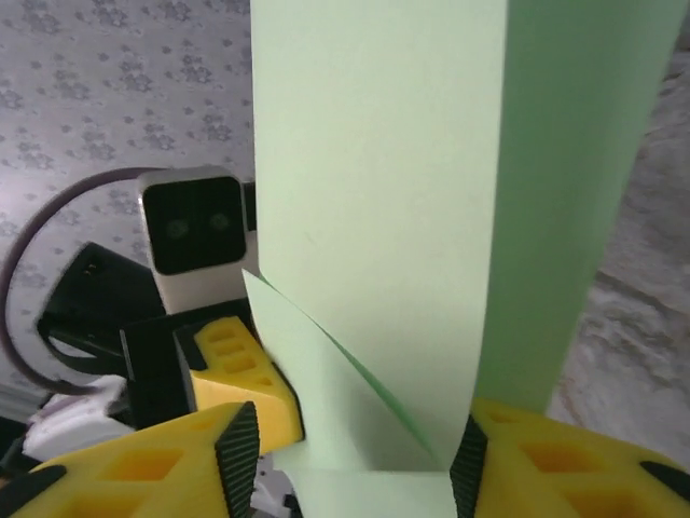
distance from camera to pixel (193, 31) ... 23.0 in.
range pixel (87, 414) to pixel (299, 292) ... 13.0 in.
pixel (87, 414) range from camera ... 13.8 in.
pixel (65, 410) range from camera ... 15.1 in.
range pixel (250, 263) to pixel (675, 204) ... 17.2 in.
